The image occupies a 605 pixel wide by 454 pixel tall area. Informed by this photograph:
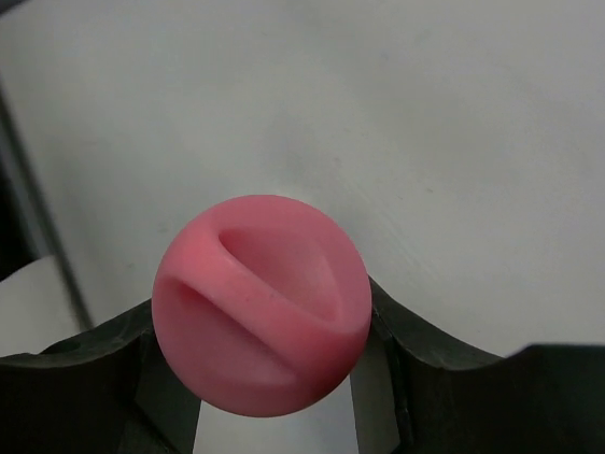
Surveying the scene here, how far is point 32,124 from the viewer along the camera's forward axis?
414 mm

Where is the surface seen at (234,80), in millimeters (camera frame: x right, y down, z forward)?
(-64, -138, 391)

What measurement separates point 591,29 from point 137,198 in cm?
41.0

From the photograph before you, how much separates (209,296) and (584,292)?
0.959 feet

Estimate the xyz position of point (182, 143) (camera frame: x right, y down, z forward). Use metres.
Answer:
(-0.108, -0.075, 0.374)

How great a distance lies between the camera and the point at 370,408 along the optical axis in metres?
0.09

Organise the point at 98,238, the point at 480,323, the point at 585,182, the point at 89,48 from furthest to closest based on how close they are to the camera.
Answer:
the point at 89,48 > the point at 98,238 > the point at 585,182 > the point at 480,323

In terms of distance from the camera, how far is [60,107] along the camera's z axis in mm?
416

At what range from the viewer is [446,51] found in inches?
14.36

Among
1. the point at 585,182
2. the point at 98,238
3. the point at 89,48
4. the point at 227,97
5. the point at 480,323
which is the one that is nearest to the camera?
the point at 480,323

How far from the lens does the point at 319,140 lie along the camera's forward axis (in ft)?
1.16

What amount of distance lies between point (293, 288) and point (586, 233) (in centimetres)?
29.4

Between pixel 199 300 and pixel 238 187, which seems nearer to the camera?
pixel 199 300

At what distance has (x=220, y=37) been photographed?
1.356ft

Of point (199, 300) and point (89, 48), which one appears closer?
point (199, 300)

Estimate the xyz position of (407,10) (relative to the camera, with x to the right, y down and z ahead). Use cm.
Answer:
(9.8, -20.2, 38.8)

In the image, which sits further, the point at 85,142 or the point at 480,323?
the point at 85,142

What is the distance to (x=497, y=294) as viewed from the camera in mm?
288

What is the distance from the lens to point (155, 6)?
44.5cm

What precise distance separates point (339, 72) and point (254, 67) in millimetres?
81

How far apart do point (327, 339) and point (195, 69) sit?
0.39m

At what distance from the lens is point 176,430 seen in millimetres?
97

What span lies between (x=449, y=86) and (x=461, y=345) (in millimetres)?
321
